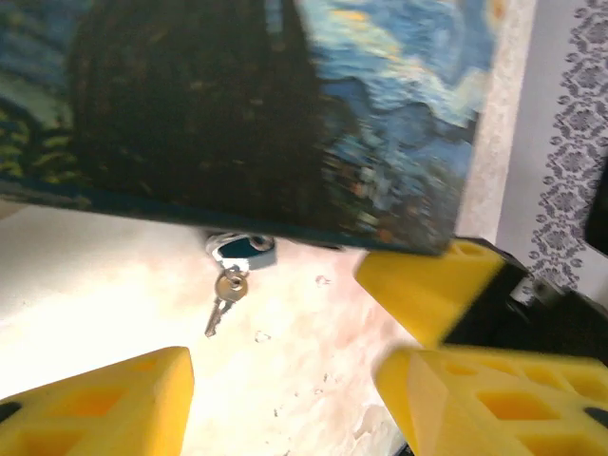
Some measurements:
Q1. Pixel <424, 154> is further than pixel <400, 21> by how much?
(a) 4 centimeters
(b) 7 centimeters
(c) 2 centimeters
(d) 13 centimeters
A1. c

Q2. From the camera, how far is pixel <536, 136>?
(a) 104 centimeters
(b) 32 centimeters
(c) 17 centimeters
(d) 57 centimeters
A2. d

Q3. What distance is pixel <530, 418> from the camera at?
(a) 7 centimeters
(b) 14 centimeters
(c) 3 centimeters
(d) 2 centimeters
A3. a

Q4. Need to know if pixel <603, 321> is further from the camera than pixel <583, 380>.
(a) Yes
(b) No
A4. a

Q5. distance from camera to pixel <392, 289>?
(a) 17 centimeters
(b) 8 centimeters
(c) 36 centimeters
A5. a

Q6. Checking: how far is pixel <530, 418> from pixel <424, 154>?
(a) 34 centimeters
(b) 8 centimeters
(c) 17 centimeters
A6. b

